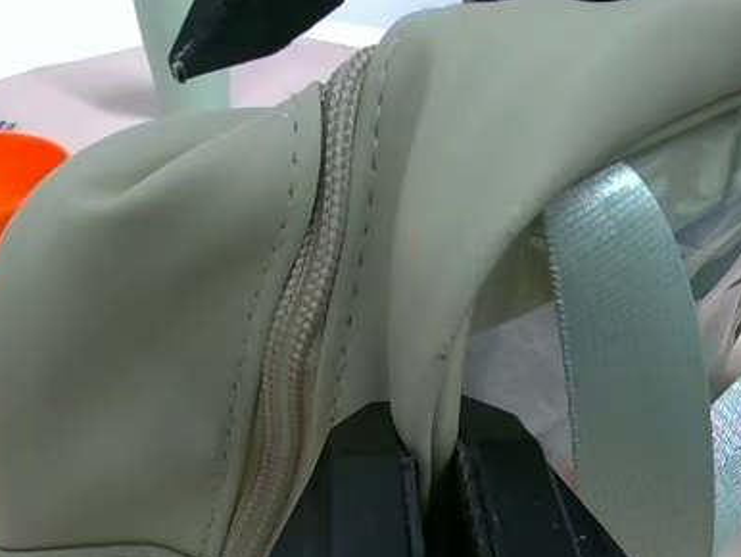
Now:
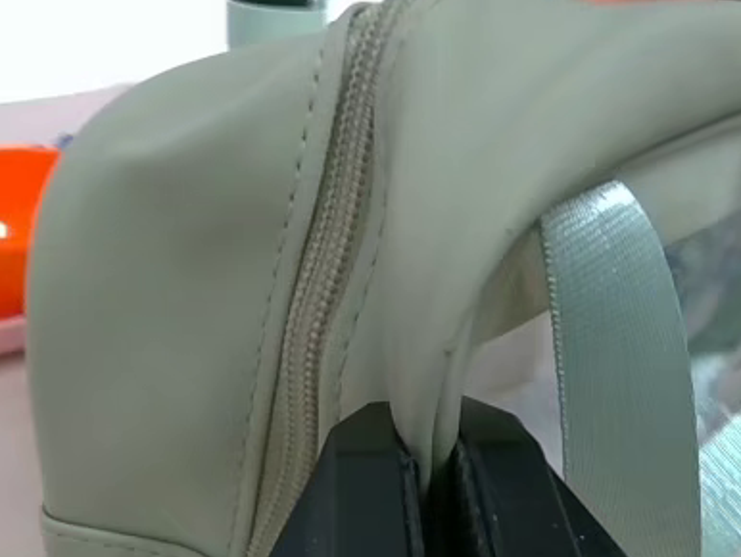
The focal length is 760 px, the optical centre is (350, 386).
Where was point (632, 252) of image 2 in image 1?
moved
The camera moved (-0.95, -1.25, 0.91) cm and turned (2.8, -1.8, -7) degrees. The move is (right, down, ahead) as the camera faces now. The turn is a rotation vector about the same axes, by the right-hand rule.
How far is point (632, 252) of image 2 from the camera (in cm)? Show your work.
In image 1: it moved, so can't triangulate
Depth by eye ≈ 8.9 cm
